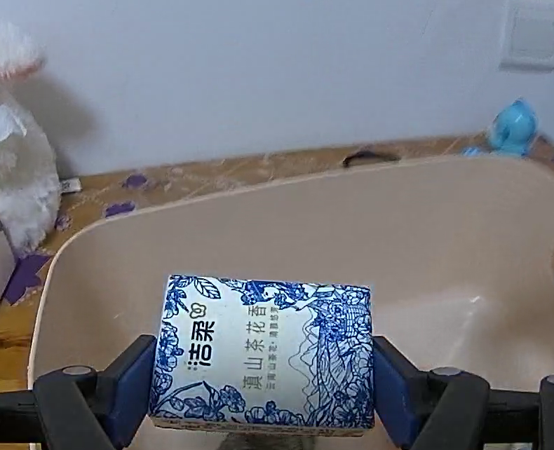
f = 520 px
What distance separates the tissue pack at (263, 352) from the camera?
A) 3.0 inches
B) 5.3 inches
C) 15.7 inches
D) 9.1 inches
B
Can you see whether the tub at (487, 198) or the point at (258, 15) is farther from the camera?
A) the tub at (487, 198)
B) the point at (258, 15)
B
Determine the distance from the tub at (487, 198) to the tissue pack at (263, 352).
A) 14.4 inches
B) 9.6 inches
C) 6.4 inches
B
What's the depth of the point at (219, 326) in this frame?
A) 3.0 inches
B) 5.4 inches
B
